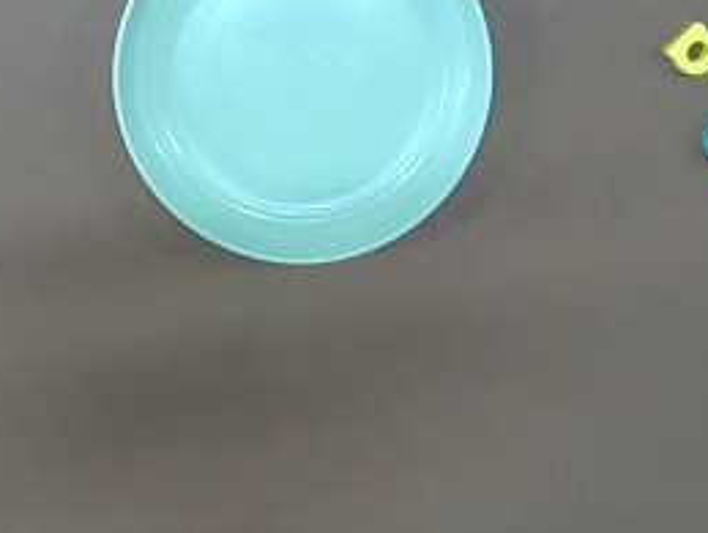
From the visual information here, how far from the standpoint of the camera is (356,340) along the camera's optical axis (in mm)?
616

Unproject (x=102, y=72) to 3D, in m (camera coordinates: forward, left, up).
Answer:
(0.557, 0.136, 0.105)

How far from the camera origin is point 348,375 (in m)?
0.621

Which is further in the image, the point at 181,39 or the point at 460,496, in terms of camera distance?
the point at 460,496

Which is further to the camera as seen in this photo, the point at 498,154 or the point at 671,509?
the point at 671,509

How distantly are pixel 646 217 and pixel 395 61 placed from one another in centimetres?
17.0

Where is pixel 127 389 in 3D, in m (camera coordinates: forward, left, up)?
(0.607, 0.132, -0.071)

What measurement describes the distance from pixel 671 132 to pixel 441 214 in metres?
0.134

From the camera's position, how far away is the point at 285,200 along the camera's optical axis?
58.2 cm

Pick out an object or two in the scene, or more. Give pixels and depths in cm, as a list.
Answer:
- green plate (299, 75): 56.6 cm

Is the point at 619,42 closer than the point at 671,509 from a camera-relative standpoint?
Yes

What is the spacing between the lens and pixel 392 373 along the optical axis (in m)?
0.624

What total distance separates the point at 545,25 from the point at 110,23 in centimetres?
23.4

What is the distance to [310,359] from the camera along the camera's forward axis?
0.616 m

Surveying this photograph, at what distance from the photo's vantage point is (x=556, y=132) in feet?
1.958

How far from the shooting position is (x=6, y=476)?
24.16 inches

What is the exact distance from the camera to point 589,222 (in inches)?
24.15

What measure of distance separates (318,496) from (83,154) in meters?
0.245
